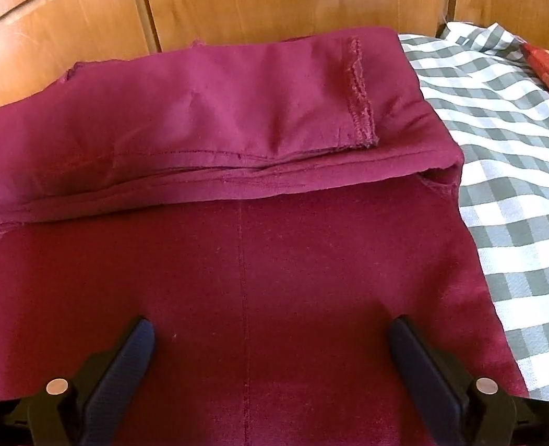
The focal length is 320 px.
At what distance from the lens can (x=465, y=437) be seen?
0.180 feet

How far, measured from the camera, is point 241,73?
0.586ft

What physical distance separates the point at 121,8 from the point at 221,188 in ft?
1.103

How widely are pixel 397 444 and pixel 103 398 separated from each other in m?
0.087

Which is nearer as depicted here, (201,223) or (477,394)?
(477,394)

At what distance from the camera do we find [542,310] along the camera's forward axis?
10.2 cm

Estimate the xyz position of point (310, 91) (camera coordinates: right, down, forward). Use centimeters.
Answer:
(2.0, -7.2, 16.6)

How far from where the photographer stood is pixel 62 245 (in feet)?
0.452

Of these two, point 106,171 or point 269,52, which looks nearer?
point 106,171

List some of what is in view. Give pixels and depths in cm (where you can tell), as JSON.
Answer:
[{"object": "maroon garment", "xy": [246, 252], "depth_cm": 12.8}, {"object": "band", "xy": [219, 116]}]

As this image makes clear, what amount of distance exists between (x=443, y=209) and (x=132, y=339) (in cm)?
13.8

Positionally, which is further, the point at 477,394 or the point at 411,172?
the point at 411,172

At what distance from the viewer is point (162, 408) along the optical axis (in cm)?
9.0

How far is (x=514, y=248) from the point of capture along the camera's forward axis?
0.408ft

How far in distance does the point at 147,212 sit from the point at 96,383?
3.54 inches

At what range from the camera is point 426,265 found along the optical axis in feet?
0.389

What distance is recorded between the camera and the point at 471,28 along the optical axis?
1.011 ft

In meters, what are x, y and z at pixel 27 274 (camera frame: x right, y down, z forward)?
(-0.126, 0.025, 0.128)
